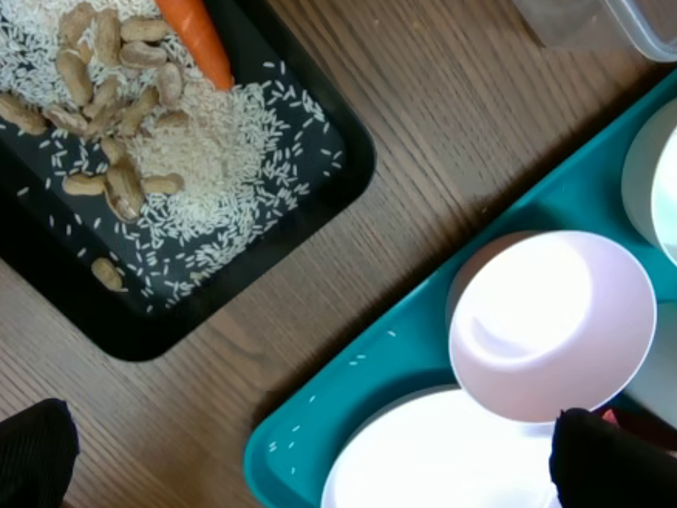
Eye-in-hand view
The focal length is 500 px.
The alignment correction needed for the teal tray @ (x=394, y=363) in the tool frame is 5.3 cm right and 14.4 cm down.
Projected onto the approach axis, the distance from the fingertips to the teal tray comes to 19.7 cm.
